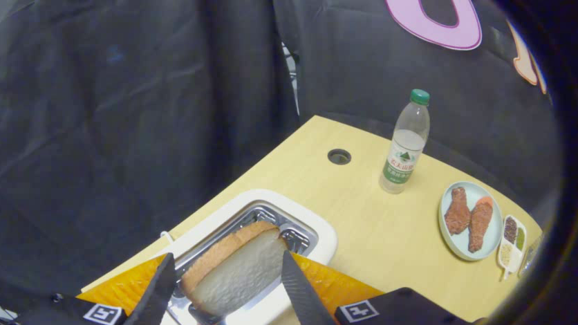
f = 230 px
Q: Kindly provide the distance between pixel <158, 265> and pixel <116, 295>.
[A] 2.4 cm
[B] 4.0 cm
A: [B] 4.0 cm
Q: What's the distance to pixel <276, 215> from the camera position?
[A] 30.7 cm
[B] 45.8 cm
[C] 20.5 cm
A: [C] 20.5 cm
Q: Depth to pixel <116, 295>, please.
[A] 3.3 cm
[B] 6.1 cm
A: [B] 6.1 cm
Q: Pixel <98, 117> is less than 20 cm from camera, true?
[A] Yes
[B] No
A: [B] No
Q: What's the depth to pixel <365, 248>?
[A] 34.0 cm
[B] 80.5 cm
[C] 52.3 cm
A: [A] 34.0 cm
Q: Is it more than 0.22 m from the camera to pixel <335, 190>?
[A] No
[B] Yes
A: [B] Yes
